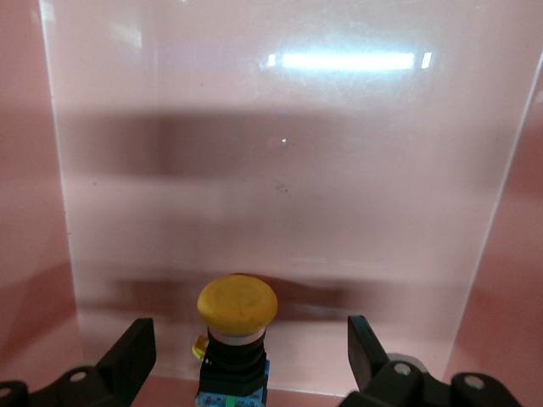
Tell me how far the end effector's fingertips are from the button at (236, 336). The button at (236, 336) is located 1.2 centimeters from the end effector's fingertips.
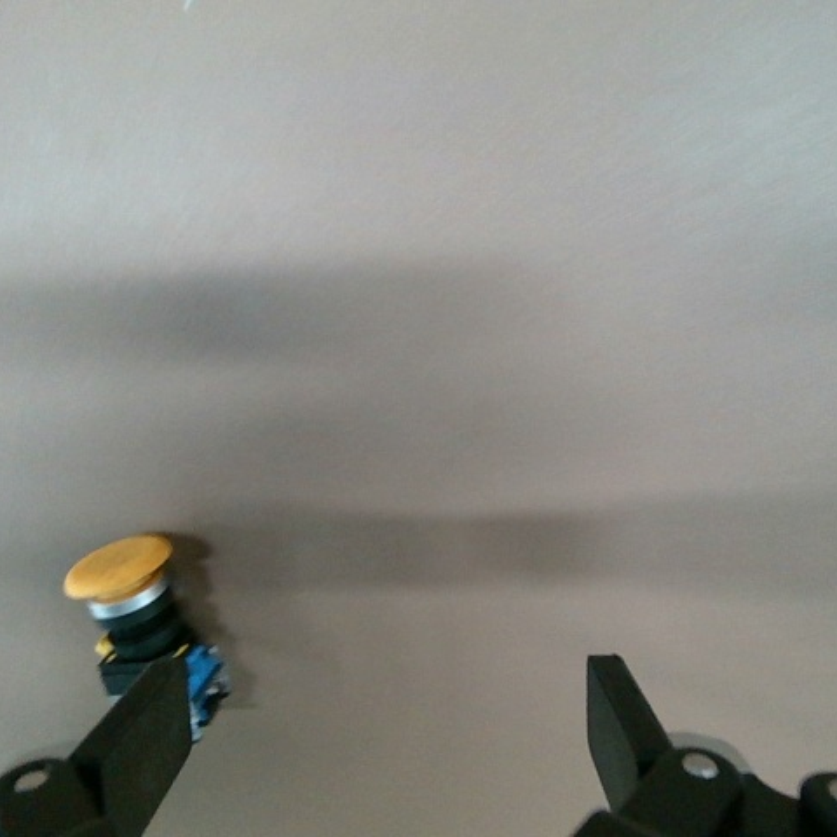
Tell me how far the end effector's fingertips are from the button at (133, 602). The button at (133, 602) is located 14.1 centimeters from the end effector's fingertips.
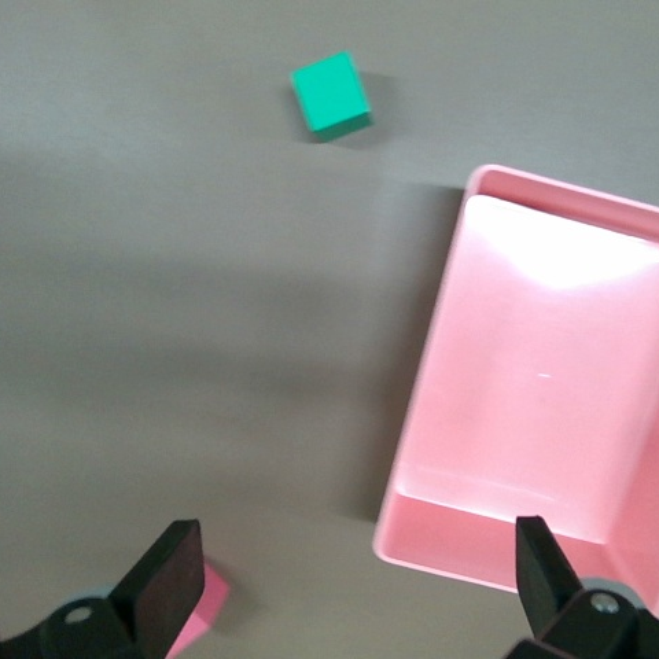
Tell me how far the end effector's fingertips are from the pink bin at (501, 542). The pink bin at (501, 542) is located 37.0 centimeters from the end effector's fingertips.
